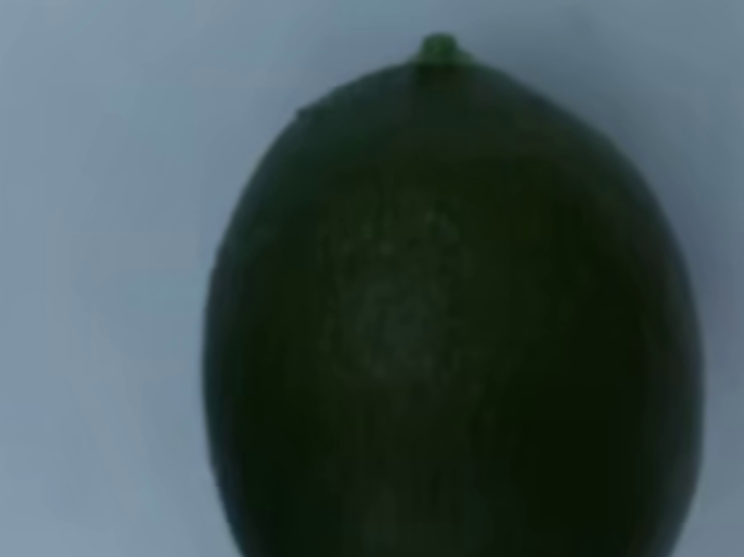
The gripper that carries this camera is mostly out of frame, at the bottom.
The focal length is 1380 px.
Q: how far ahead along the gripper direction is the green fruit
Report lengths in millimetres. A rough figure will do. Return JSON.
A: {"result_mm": 21}
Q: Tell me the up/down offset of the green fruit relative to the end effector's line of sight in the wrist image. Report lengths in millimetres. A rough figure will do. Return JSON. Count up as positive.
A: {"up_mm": 8}
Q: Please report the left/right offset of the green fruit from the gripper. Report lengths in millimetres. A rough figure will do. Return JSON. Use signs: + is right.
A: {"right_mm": 9}
